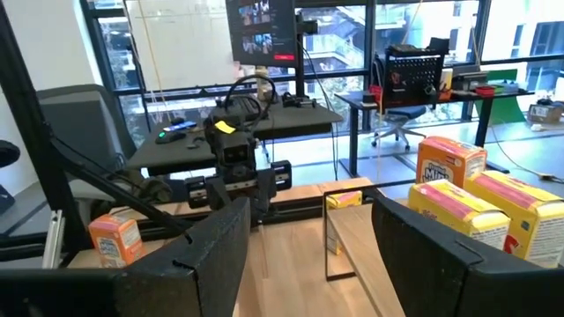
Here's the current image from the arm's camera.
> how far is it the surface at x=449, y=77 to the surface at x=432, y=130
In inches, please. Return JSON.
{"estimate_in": 55.5}
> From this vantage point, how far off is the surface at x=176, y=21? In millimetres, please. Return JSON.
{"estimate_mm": 2880}
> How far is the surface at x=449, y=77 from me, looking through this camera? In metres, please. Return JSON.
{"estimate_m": 2.322}
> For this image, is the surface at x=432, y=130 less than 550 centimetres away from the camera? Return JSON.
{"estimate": true}
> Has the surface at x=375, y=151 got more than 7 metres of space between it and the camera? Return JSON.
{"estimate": false}
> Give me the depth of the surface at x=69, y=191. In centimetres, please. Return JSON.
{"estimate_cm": 60.5}
